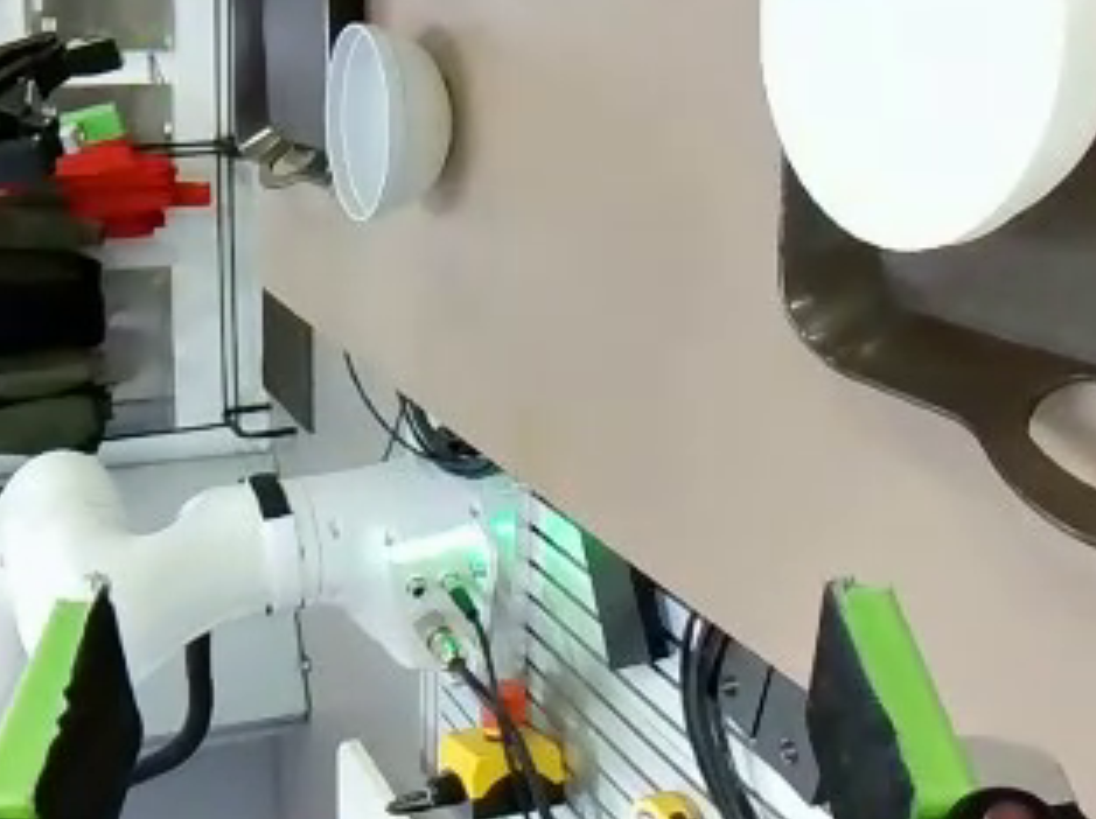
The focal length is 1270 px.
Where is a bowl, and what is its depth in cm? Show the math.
Pixel: (383, 89)
Opposite edges: (388, 33), (388, 215)
Size in pixels = 215 - 33 = 182 px
Physical size ~ 9.9 cm
Distance = focal length * physical size / size in pixels = 1270 * 9.9 / 182 = 69.1 cm
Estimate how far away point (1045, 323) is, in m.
0.321
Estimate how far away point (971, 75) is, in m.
0.274
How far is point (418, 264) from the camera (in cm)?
77.7
